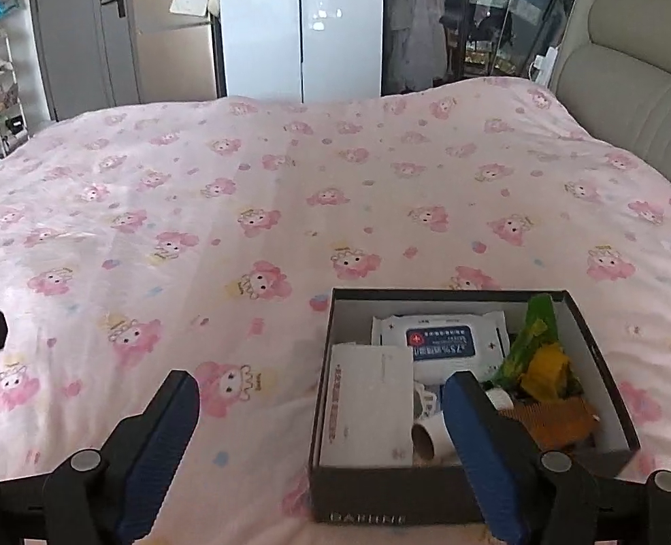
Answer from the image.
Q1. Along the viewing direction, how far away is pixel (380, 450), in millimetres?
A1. 365 millimetres.

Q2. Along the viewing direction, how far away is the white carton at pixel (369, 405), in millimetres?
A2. 403 millimetres.

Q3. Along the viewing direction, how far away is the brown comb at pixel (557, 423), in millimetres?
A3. 347 millimetres.

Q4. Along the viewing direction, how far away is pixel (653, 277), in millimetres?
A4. 516 millimetres.

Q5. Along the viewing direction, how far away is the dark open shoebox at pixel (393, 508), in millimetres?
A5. 329 millimetres.

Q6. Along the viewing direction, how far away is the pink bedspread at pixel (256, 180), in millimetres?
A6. 856 millimetres.

